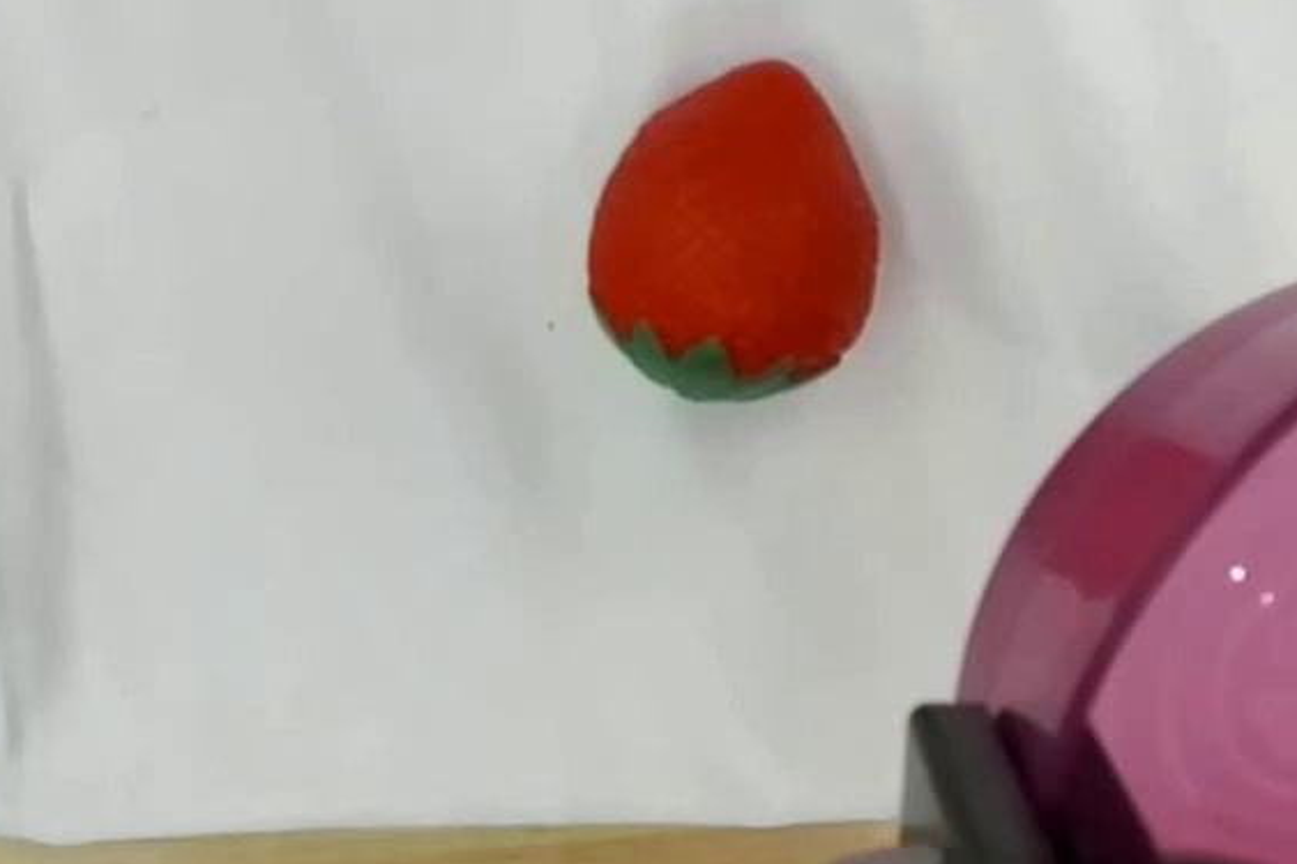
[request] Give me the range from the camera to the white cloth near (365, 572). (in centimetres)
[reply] 31.3cm
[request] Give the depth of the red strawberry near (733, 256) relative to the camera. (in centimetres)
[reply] 25.0cm
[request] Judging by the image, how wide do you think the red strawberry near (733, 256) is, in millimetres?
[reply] 46mm
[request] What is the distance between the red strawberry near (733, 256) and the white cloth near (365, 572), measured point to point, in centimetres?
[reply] 10.2cm
